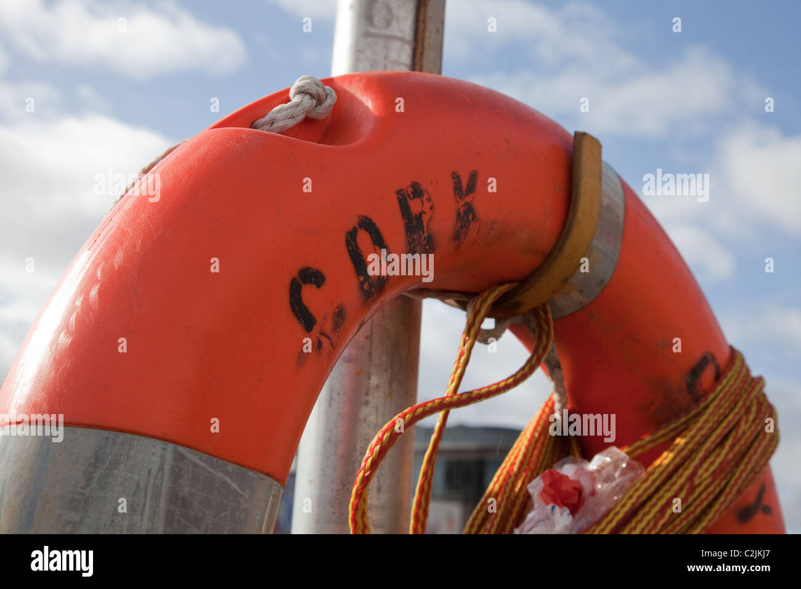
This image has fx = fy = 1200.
distance from camera to the clear plastic bag at (578, 493)? I need it in inches. Leave out the unit.

33

Quick one: depth of the coiled rope at (647, 505)? I need it in inches. Leave out the unit.

33

Please report the distance between the lens and the brown rubber strap at (563, 246). I need it in inches. Leave out the unit.

33

Distance of the silver reflective band at (597, 250) from the lens? I need it in inches. Leave out the unit.

33

I'd like to know the distance between the clear plastic bag at (578, 493) and the white knotted rope at (299, 106). I need it in inches. Leave out the unit.

13

The white knotted rope at (299, 106) is how far from the camera? I need it in inches. Leave out the unit.

29

